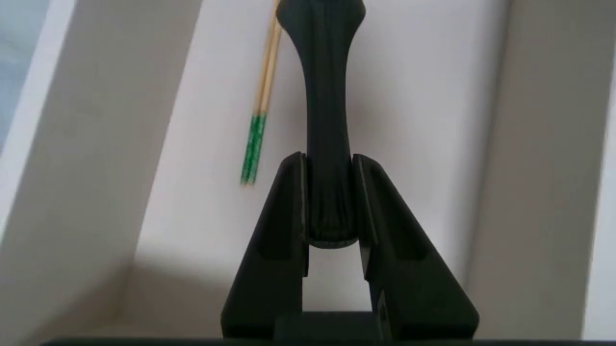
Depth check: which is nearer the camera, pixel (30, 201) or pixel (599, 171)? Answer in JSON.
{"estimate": "pixel (599, 171)"}
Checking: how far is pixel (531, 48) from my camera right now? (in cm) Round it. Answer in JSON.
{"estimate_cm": 25}
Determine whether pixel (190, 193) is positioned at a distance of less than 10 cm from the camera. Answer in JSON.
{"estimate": false}
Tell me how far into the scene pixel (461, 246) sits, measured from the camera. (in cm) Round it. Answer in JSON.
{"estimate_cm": 29}
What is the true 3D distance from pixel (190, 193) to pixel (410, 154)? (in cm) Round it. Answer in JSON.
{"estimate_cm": 23}
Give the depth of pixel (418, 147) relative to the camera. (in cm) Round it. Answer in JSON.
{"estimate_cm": 31}
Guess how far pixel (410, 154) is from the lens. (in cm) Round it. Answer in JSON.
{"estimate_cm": 31}
